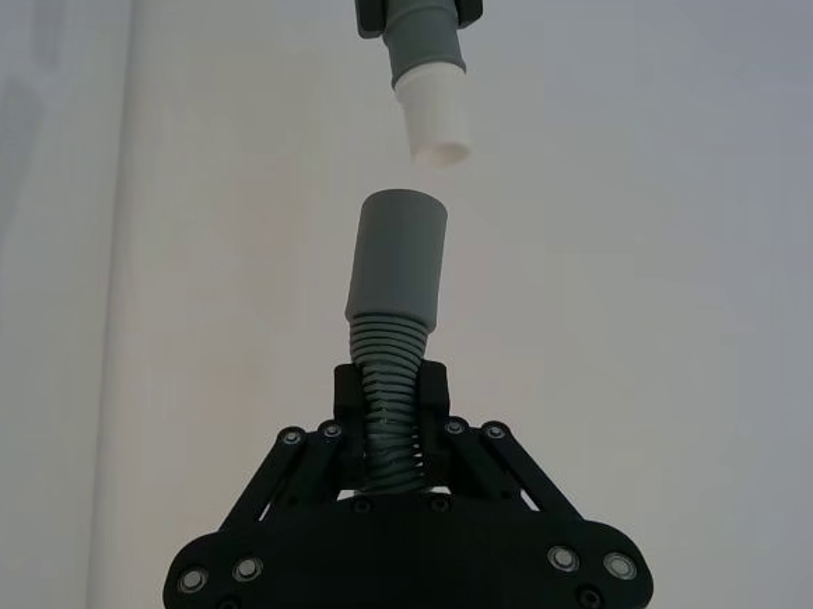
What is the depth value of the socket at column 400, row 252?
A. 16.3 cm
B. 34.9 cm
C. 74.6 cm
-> A
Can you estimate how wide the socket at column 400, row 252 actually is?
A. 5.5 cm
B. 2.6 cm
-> B
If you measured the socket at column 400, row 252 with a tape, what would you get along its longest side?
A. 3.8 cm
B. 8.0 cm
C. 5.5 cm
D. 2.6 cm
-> A
